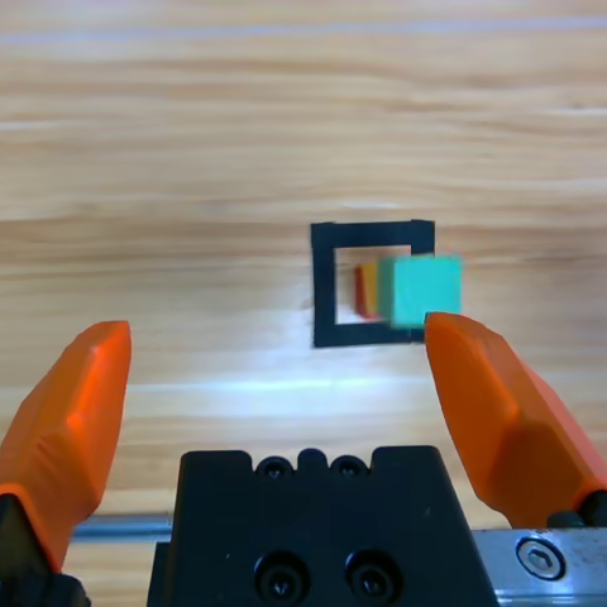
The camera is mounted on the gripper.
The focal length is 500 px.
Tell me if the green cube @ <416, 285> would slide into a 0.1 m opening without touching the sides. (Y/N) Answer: Y
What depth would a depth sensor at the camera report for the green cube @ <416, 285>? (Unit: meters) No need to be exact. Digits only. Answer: 0.32
